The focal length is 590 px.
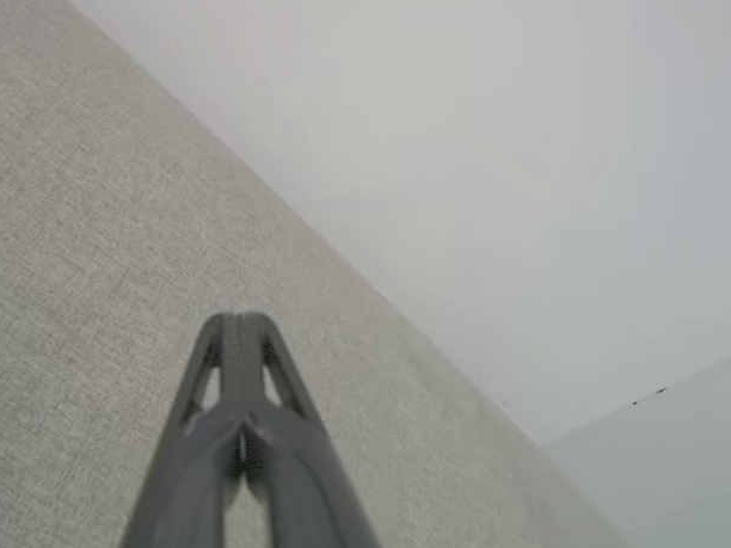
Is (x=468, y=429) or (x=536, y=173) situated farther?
(x=536, y=173)

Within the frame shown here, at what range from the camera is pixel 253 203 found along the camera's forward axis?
38.6cm

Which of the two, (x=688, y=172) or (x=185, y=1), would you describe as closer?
(x=185, y=1)

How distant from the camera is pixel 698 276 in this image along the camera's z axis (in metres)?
0.77

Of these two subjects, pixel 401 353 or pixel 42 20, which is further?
pixel 401 353

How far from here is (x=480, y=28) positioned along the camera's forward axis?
0.56 metres

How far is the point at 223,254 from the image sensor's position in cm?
31.5

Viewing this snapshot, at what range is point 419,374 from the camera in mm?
430

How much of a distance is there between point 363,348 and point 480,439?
128mm

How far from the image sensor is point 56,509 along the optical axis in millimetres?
170

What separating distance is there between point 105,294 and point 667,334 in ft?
2.51

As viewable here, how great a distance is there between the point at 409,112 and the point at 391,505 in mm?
415

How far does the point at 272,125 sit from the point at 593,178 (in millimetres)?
343

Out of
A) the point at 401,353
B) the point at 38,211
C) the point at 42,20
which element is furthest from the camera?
the point at 401,353

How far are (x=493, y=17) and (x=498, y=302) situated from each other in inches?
13.47

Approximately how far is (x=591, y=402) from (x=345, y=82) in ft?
1.88

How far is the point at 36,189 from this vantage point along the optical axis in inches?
9.00

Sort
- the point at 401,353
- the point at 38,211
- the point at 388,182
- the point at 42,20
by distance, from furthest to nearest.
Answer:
the point at 388,182 > the point at 401,353 > the point at 42,20 > the point at 38,211

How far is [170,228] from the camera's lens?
0.947 ft

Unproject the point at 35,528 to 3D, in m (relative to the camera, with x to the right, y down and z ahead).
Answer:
(-0.097, 0.076, 0.162)

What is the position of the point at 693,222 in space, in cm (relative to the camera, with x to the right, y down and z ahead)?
(35.4, -5.8, 72.1)

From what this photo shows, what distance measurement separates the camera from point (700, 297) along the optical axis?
0.79m

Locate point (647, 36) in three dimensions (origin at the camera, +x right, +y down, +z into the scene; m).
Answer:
(0.257, -0.220, 0.585)
